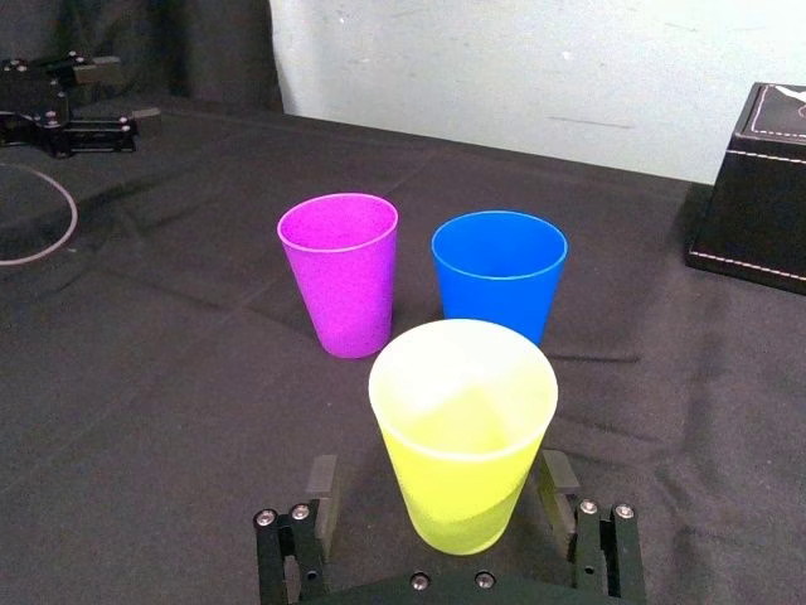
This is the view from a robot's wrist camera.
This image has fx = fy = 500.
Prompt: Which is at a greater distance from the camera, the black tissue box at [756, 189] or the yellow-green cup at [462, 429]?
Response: It's the black tissue box.

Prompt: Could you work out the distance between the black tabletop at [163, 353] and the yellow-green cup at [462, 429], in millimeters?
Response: Estimated: 205 mm.

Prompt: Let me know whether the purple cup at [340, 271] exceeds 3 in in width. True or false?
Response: false

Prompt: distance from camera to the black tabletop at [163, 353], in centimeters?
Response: Roughly 31.0 cm.

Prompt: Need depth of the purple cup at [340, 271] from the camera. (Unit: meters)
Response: That's 0.247 m.

